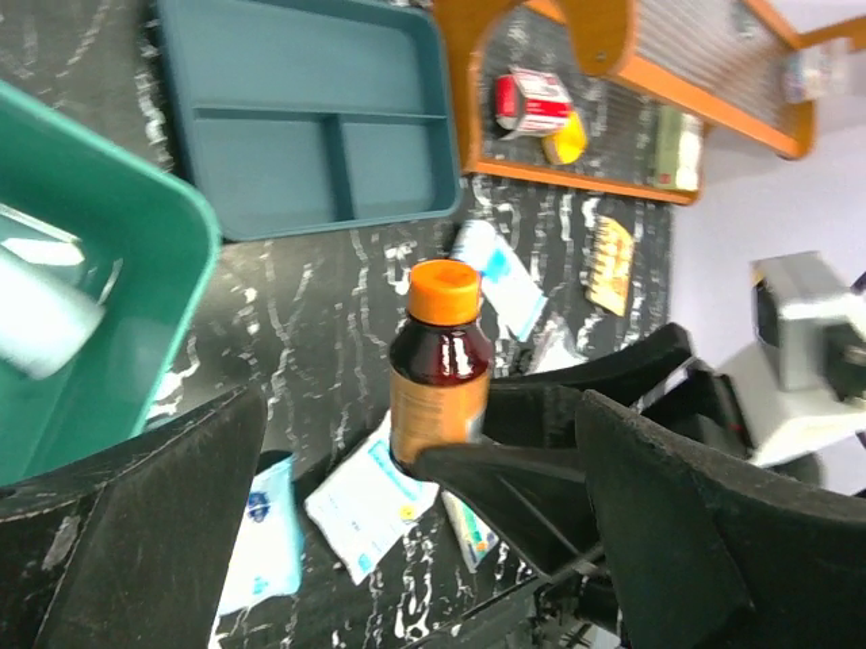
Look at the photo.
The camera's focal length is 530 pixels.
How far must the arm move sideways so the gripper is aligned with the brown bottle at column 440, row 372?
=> Right: 0.8 cm.
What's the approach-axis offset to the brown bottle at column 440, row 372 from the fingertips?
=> 4.3 cm.
